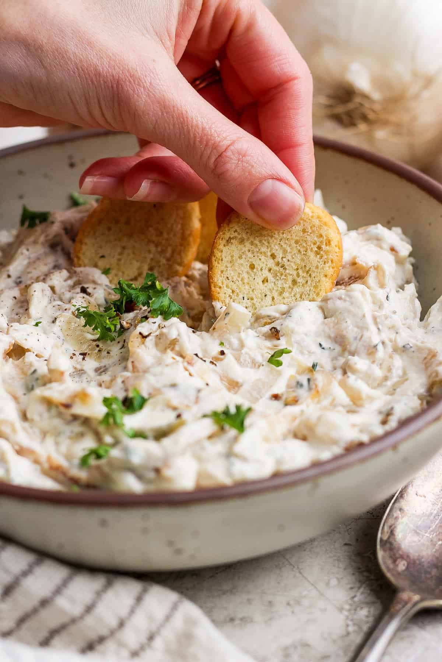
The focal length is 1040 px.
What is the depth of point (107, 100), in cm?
33.0
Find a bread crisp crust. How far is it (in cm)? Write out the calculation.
Position in the image: (275, 261)
Opposite edges: (209, 274), (341, 248)
Span in pixels = sqrt((341 - 209)^2 + (274 - 248)^2) = 135 px
Actual span ≈ 4.6 cm
Depth = focal length * actual span / span in pixels = 1040 * 4.6 / 135 = 35.4 cm
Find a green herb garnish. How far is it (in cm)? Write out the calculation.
Position in the image: (146, 297)
Opposite edges: (113, 288), (182, 308)
Span in pixels = sqrt((182 - 113)^2 + (308 - 288)^2) = 72 px
Actual span ≈ 2.4 cm
Depth = focal length * actual span / span in pixels = 1040 * 2.4 / 72 = 34.7 cm
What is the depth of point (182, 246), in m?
0.38
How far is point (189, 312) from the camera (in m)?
0.36
